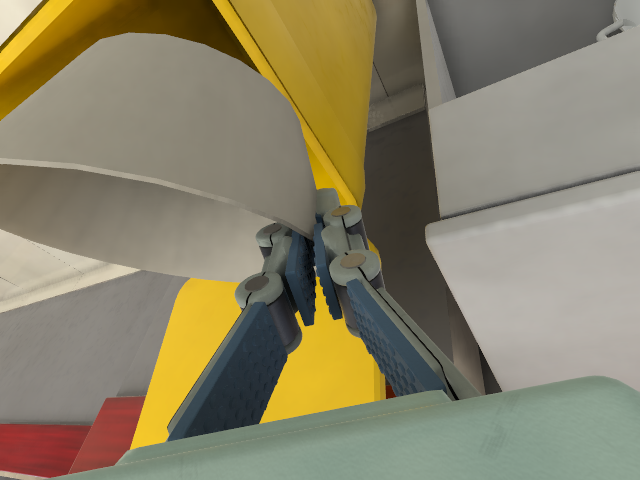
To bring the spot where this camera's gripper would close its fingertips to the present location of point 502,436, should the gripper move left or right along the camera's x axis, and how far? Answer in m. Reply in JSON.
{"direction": "right", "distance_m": 0.023}

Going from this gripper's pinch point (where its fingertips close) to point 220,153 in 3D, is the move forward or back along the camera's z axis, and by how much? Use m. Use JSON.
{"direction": "back", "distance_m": 0.049}

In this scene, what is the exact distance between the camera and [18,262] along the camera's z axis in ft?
6.157

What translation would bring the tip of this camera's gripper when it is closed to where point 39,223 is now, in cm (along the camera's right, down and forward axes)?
(-15.2, -0.4, 2.4)

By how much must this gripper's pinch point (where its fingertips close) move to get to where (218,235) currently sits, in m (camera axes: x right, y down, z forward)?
(-0.072, 0.002, 0.087)

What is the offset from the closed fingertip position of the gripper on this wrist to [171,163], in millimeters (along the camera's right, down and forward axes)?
(-43, -18, -61)

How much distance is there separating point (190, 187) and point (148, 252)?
0.162 m

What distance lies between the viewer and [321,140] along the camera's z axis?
33.6 cm

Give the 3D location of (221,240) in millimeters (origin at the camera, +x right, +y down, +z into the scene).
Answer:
(-72, 0, 257)

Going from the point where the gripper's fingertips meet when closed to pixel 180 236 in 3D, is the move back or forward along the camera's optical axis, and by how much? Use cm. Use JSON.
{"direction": "forward", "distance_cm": 8.4}

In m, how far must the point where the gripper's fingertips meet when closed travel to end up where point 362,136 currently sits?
0.323

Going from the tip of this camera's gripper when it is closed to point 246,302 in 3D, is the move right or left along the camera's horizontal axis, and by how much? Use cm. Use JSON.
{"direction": "left", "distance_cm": 2.0}

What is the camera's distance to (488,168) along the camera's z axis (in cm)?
26.2

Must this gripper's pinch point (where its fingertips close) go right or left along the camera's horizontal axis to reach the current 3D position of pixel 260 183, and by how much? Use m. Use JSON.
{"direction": "left", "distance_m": 0.019}

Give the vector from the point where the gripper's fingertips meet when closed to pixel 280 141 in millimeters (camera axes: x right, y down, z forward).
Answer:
(-14, -36, -21)

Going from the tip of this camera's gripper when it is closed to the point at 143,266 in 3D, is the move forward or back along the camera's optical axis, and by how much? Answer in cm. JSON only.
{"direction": "forward", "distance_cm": 7.6}

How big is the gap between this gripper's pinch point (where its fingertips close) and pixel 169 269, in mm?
137

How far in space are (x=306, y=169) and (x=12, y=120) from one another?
0.108 meters

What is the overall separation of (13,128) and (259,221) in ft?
0.489

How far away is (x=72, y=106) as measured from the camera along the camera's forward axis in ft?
0.381
